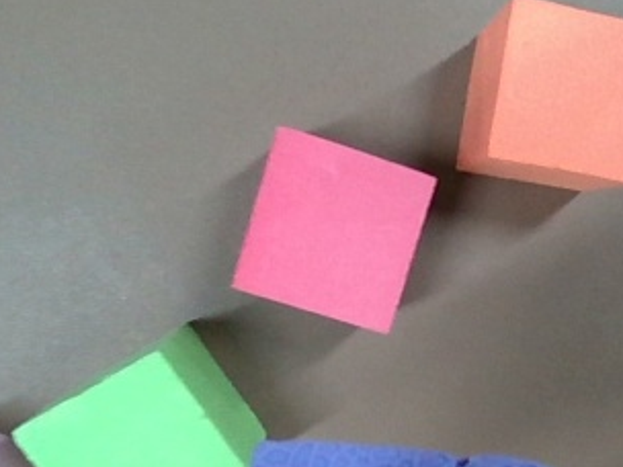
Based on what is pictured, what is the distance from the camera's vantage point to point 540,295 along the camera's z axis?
0.349 m

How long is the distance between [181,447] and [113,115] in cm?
14.1

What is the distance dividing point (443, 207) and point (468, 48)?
0.230 feet

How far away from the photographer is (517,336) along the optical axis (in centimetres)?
34.9

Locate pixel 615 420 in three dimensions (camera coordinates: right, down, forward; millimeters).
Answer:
(142, 87, 349)

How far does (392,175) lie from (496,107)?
46mm

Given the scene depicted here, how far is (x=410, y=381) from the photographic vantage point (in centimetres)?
35.0

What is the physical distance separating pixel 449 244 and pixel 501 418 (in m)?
0.083

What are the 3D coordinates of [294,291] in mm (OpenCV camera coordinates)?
(-5, 21, 290)

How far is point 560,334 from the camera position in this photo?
1.144ft

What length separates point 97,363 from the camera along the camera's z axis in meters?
0.351

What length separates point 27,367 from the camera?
0.351m

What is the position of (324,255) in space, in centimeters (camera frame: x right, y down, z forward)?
(0.6, 0.8, 28.9)

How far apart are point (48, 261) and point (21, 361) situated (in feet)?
0.143

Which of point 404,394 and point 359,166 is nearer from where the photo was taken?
point 359,166

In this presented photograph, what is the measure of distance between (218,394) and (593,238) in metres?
0.177

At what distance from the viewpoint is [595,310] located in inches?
13.72

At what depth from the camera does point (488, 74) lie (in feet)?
1.011

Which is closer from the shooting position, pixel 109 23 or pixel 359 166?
pixel 359 166

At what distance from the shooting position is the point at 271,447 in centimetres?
14.9

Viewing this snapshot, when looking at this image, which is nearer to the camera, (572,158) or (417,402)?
(572,158)
